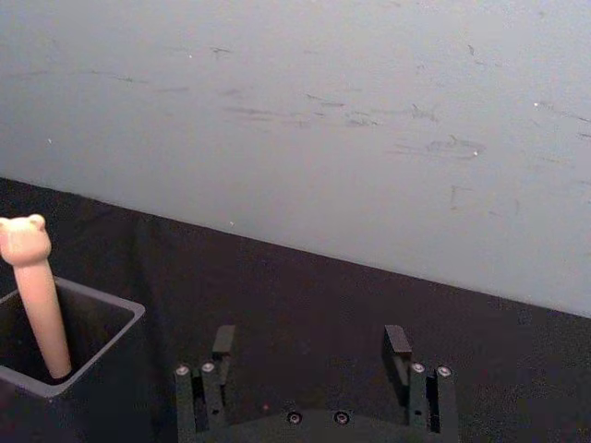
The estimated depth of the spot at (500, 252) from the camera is 40 cm.
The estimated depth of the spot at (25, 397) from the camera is 13 cm.
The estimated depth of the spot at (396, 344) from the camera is 15 cm.
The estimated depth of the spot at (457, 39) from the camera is 32 cm.
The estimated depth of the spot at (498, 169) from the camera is 36 cm.
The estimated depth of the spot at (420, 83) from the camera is 35 cm.
